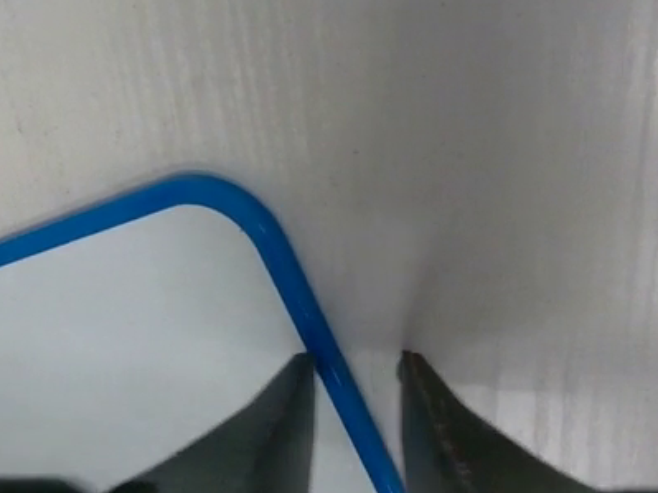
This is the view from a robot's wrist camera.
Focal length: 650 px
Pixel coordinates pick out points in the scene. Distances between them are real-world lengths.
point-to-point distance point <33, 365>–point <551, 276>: 6 inches.
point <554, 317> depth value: 5 inches.
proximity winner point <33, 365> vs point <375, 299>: Point <375, 299>.
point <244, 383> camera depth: 6 inches.
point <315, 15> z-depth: 5 inches.
